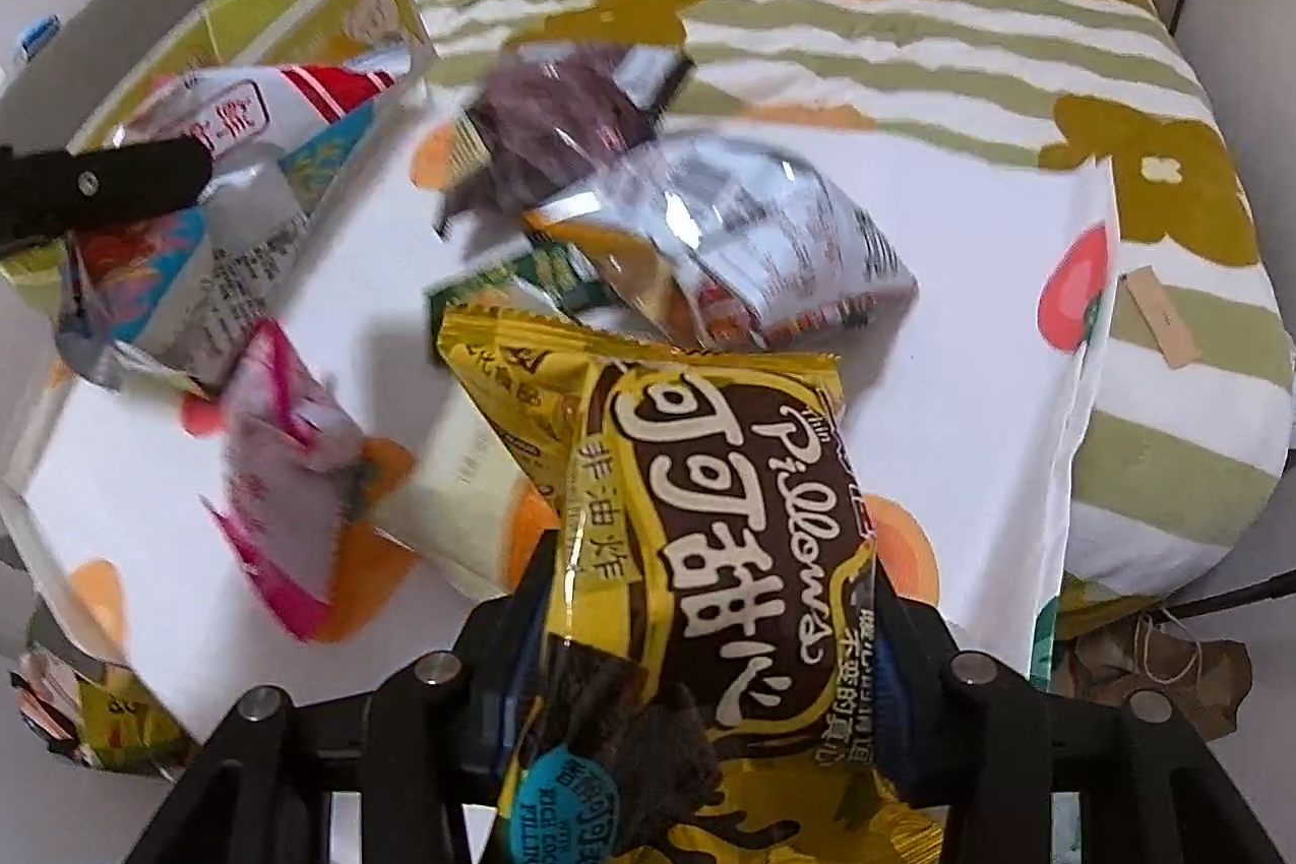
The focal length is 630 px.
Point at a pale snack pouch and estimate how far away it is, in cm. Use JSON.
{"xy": [724, 240], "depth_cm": 18.7}
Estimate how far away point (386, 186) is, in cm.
33.1
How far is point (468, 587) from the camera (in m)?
0.184
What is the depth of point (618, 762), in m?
0.065
